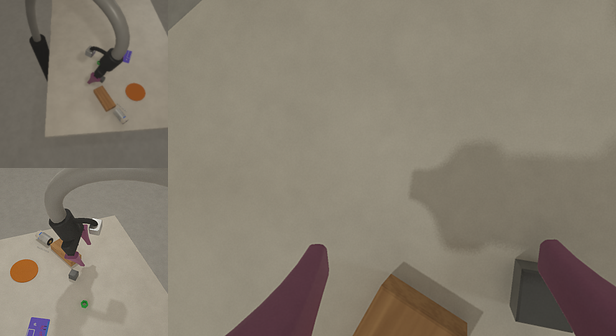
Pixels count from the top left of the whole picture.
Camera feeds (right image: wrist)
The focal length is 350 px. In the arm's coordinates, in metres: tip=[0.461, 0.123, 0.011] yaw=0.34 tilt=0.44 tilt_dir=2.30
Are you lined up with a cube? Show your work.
Cube: pixel (534, 298)
Where the gripper would land: (444, 231)
Offset right in the image ≈ 0.040 m
Offset up in the image ≈ -0.027 m
Image right, in the arm's axes = (cos(yaw), sin(yaw)) = (cos(0.34), sin(0.34)) = (0.943, 0.333)
Image up, in the arm's axes = (-sin(yaw), cos(yaw)) = (-0.333, 0.943)
Move = offset right × image right + offset up × image up = 0.040 × (0.943, 0.333) + (-0.027) × (-0.333, 0.943) = (0.047, -0.012) m
Target = tip + move = (0.461, 0.123) + (0.047, -0.012) = (0.508, 0.111) m
Distance to move = √(0.047² + (-0.012)²) = 0.049 m
Lined up (within 0.02 m)? 0.049 ≥ 0.02, so no
